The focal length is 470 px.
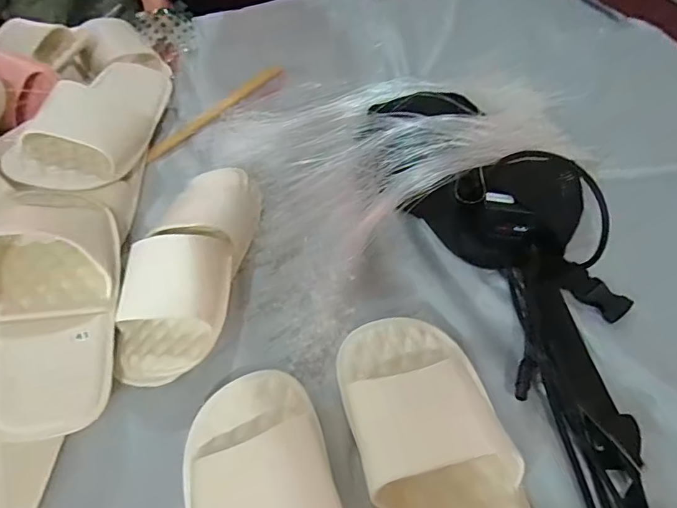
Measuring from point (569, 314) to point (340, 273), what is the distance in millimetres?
204

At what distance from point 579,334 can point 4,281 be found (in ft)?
1.648

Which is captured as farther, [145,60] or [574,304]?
[145,60]

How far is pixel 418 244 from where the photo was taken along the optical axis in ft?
1.546

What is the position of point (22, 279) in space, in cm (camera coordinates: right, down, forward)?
(-28.2, 2.3, 43.3)

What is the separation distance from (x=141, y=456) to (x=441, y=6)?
785mm

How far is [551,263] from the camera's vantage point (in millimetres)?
436

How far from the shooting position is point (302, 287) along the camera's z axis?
449 mm

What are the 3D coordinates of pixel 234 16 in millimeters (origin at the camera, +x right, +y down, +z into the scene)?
(-186, -425, 853)

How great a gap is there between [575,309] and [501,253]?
0.272 ft

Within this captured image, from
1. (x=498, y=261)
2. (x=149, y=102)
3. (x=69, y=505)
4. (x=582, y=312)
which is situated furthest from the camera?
(x=149, y=102)

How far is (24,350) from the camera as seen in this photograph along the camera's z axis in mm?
380

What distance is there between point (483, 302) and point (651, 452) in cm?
16.9

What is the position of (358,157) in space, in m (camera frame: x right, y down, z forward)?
(0.022, -0.104, 0.506)

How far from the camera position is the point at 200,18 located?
0.857 metres

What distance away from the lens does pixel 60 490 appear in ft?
1.226

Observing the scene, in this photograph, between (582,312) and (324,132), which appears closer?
(582,312)

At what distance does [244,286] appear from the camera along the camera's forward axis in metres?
0.482

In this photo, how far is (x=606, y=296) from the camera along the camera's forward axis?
416 millimetres

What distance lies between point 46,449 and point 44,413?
0.053 m

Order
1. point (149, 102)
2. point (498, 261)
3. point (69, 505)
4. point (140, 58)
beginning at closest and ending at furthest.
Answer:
point (69, 505)
point (498, 261)
point (149, 102)
point (140, 58)

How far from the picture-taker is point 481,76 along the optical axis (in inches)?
25.91

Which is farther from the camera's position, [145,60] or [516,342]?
[145,60]
